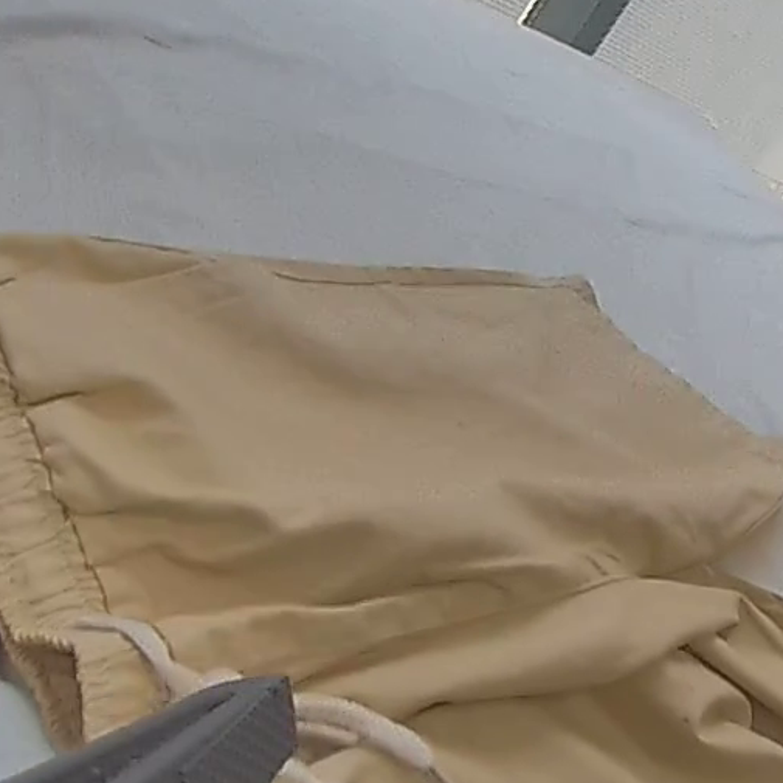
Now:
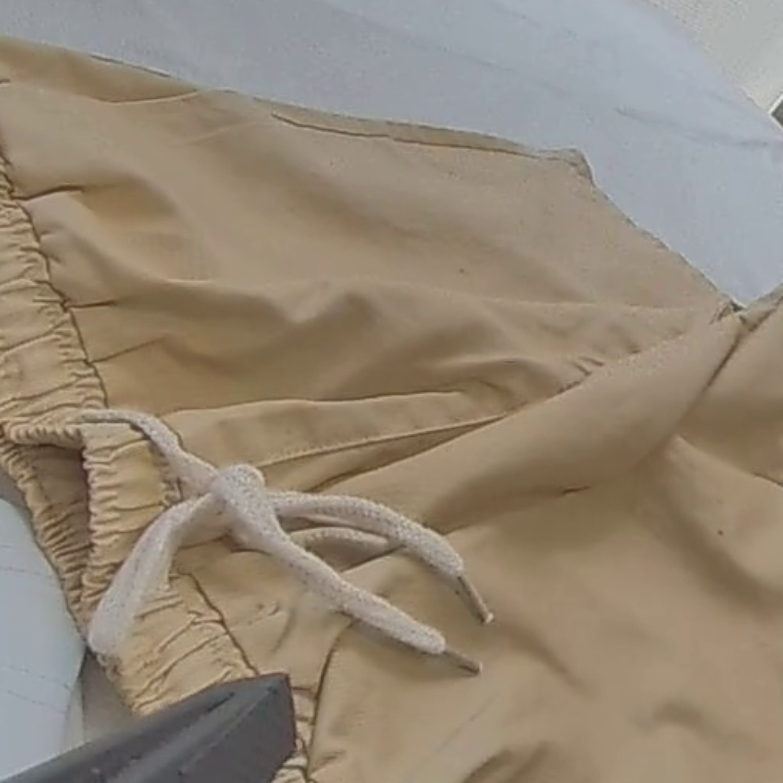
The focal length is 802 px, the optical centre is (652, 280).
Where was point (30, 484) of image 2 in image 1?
[37, 683]
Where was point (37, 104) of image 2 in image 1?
[41, 304]
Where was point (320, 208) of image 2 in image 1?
[316, 376]
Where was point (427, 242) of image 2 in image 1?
[423, 399]
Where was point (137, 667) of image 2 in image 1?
out of view
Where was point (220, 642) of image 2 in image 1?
out of view
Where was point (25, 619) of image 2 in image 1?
out of view
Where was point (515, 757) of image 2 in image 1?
out of view
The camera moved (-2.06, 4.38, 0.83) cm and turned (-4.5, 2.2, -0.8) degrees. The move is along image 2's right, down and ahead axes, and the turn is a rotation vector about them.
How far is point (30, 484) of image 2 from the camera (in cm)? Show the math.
In image 1: (37, 683)
Lens distortion: too large to triangulate
Depth by eye ≈ 16.5 cm
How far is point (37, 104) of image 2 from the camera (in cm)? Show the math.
In image 1: (41, 304)
Lens distortion: too large to triangulate
Depth by eye ≈ 21.0 cm
